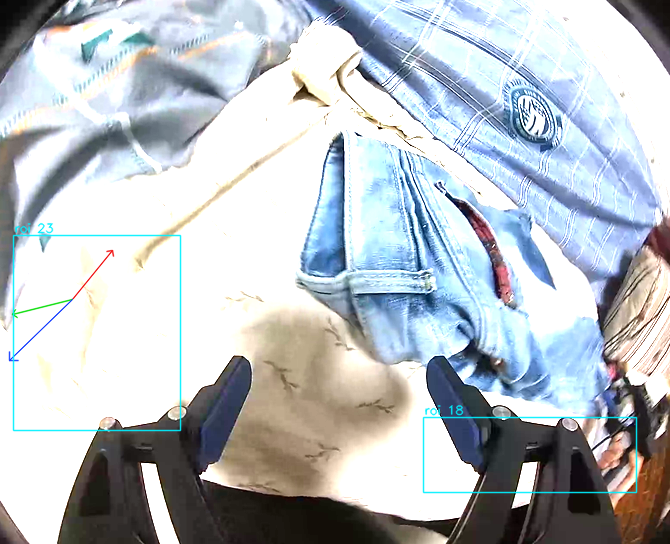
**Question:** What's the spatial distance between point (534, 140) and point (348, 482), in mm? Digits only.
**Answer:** 568

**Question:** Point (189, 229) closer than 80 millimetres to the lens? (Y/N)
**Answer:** N

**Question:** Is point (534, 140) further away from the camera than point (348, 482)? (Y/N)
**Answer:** Y

